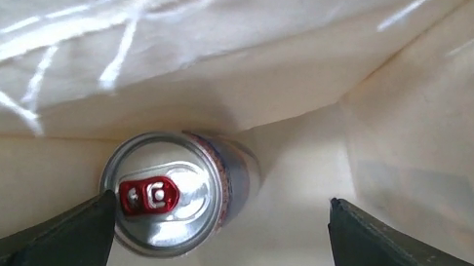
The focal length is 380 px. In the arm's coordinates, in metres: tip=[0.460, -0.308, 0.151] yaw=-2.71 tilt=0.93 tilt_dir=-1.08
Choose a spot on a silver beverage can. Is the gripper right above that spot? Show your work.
Silver beverage can: at (182, 183)
Spot straight below the gripper: (221, 204)
Error right in the picture ≈ -0.012 m
Error up in the picture ≈ 0.009 m
Picture right, in the arm's axes = (cos(yaw), sin(yaw)) = (cos(-2.71), sin(-2.71)) = (-0.908, -0.418)
Picture up, in the arm's axes = (-sin(yaw), cos(yaw)) = (0.418, -0.908)
Move = error right × picture right + error up × picture up = -0.012 × (-0.908, -0.418) + 0.009 × (0.418, -0.908) = (0.015, -0.003) m
Goal = tip + move = (0.460, -0.308) + (0.015, -0.003) = (0.475, -0.311) m
Length of the move = √(0.015² + (-0.003)²) = 0.015 m
Lined up (within 0.02 m)? 0.015 < 0.02, so yes
